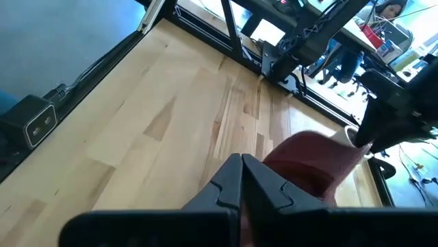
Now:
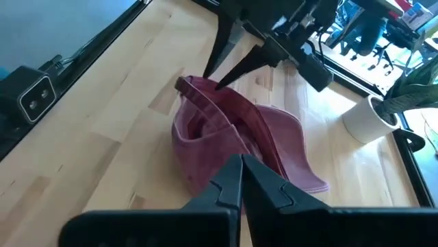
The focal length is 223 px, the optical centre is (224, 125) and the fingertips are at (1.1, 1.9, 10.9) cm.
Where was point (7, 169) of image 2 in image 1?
[4, 193]
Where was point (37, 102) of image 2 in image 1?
[40, 129]
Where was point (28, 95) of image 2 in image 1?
[34, 122]
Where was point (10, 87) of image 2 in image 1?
[18, 115]
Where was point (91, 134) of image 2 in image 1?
[88, 159]
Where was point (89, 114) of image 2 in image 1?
[87, 140]
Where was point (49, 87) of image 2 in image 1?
[52, 114]
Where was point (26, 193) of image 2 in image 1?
[22, 216]
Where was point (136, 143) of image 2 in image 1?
[131, 168]
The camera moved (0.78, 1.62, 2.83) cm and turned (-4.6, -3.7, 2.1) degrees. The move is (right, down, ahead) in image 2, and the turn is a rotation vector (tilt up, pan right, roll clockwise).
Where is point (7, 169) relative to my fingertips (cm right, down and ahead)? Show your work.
Same point in image 1: (4, 193)
Lens distortion: small
Without the rotation = (4, 193) rotated by (4.6, 3.7, -2.1) degrees = (37, 178)
Parallax in x = 37 - 7 = 30 px
Pixels from centre = 37 - 224 = -187 px
Depth = (focal length · move right - pixels from centre · move ahead) / parallax = (223 · 0.78 - (-187) · 2.83) / 30 = (173.94 - (-529.21)) / 30 = 703.15 / 30 = 23.4 cm
Right of the camera ≈ -23.2 cm
Down from the camera ≈ 4.7 cm
Offset = (right, down, depth) - fingertips = (-23.2, 4.7, 23.4) - (1.1, 1.9, 10.9) = (-24.3, 2.8, 12.5) cm
Between the fingers? no
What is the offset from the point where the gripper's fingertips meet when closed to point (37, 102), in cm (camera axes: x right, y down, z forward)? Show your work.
Same point in image 1: (40, 129)
Lens distortion: small
Without the rotation = (40, 129) rotated by (4.6, 3.7, -2.1) degrees = (63, 117)
Parallax in x = 63 - 37 = 26 px
Pixels from centre = 63 - 224 = -161 px
Depth = (focal length · move right - pixels from centre · move ahead) / parallax = (223 · 0.78 - (-161) · 2.83) / 26 = (173.94 - (-455.63)) / 26 = 629.57 / 26 = 24.2 cm
Right of the camera ≈ -20.6 cm
Down from the camera ≈ -2.5 cm
Offset = (right, down, depth) - fingertips = (-20.6, -2.5, 24.2) - (1.1, 1.9, 10.9) = (-21.7, -4.4, 13.3) cm
Between the fingers? no
